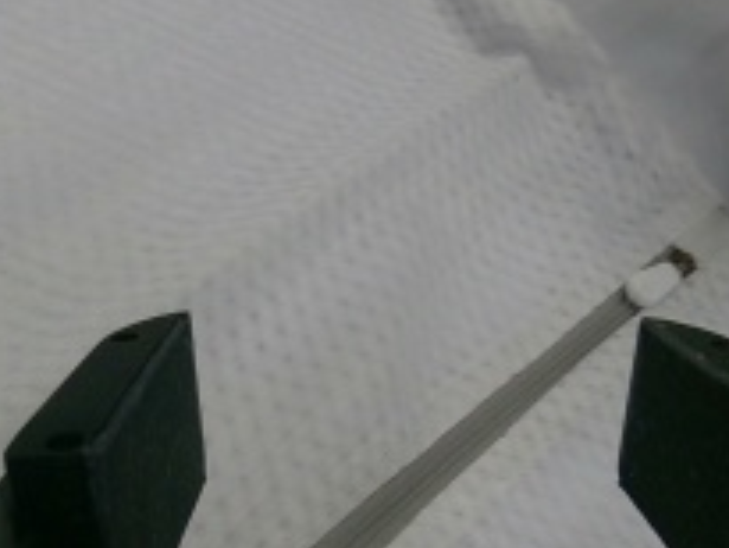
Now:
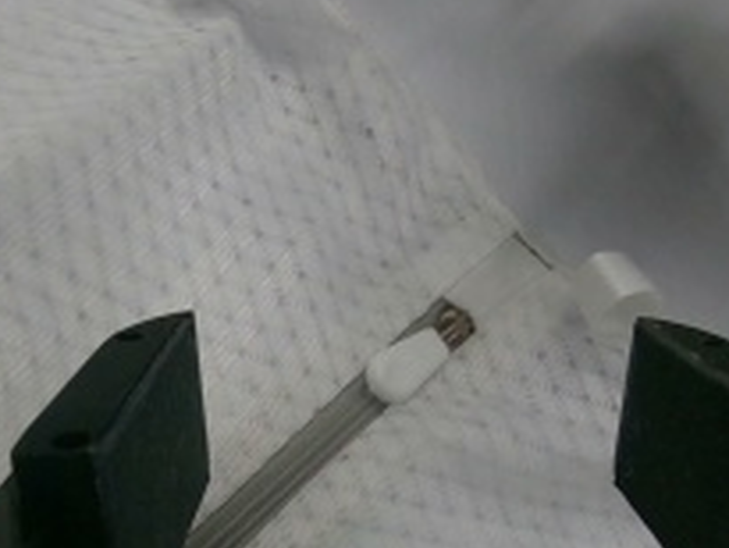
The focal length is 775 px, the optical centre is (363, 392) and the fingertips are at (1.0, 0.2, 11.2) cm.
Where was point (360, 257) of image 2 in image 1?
[614, 216]
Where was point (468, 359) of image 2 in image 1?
[694, 285]
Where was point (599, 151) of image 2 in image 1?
out of view
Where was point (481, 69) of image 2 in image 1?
[690, 95]
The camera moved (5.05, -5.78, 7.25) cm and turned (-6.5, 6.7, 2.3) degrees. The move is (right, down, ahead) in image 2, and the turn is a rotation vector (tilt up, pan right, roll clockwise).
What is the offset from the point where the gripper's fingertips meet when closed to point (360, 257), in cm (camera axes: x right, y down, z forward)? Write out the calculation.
Same point in image 1: (614, 216)
Lens distortion: small
Without the rotation = (614, 216) rotated by (6.5, -6.7, -2.3) degrees = (515, 119)
Parallax in x = 515 - 360 = 155 px
Pixels from centre = 515 - 363 = 152 px
Depth = (focal length · move right - pixels from centre · move ahead) / parallax = (775 · 5.05 - 152 · 7.25) / 155 = (3913.75 - 1102) / 155 = 2811.75 / 155 = 18.1 cm
Right of the camera = (x - centre x) · depth / focal length = (360 - 363) · 18.1 / 775 = -0.1 cm
Down from the camera = (y - centre y) · depth / focal length = (257 - 392) · 18.1 / 775 = -3.2 cm
From the fingertips = (right, down, depth) - fingertips = (-0.1, -3.2, 18.1) - (1.0, 0.2, 11.2) = (-1.1, -3.4, 6.9) cm
Between the fingers? no
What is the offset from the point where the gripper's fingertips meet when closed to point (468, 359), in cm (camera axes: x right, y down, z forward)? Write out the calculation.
Same point in image 1: (694, 285)
Lens distortion: small
Without the rotation = (694, 285) rotated by (6.5, -6.7, -2.3) degrees = (591, 189)
Parallax in y = 189 - 359 = -170 px
Pixels from centre = 189 - 392 = -203 px
Depth = (focal length · move down - pixels from centre · move ahead) / parallax = (775 · (-5.78) - (-203) · 7.25) / (-170) = (-4479.5 - (-1471.75)) / (-170) = -3007.75 / (-170) = 17.7 cm
Right of the camera = (x - centre x) · depth / focal length = (468 - 363) · 17.7 / 775 = 2.4 cm
Down from the camera = (y - centre y) · depth / focal length = (359 - 392) · 17.7 / 775 = -0.8 cm
From the fingertips = (right, down, depth) - fingertips = (2.4, -0.8, 17.7) - (1.0, 0.2, 11.2) = (1.4, -1.0, 6.5) cm
Between the fingers? no
